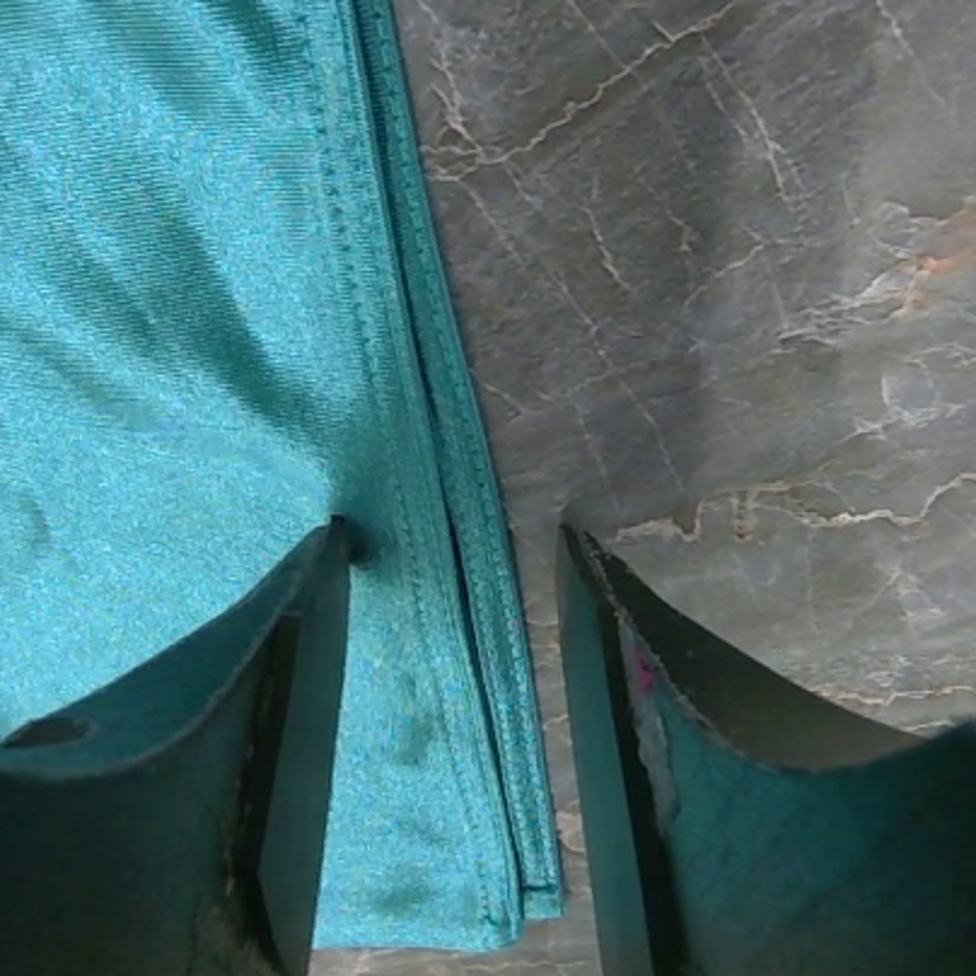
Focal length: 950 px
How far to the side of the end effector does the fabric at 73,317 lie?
5.4 centimeters to the left.
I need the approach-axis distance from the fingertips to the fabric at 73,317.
1.8 centimeters.
